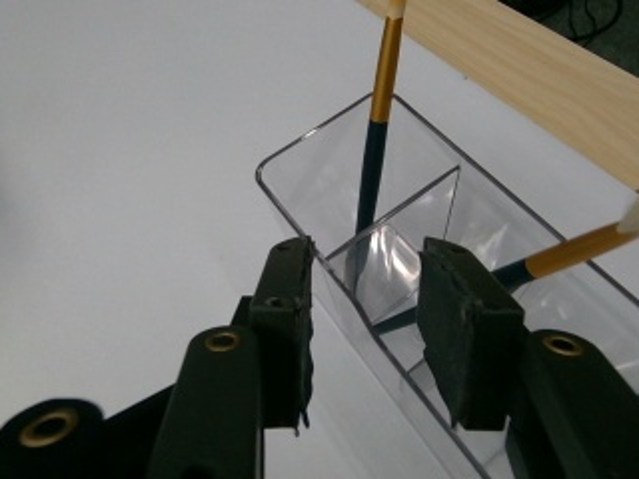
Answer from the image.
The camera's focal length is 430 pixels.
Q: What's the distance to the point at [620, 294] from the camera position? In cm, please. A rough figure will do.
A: about 21 cm
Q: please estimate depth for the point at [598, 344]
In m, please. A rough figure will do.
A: about 0.20 m
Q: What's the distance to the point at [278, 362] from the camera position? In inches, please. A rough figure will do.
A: about 3 in
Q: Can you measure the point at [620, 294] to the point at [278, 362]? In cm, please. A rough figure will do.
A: about 21 cm
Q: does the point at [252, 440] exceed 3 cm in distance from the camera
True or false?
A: true
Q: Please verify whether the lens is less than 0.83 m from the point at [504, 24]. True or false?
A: true
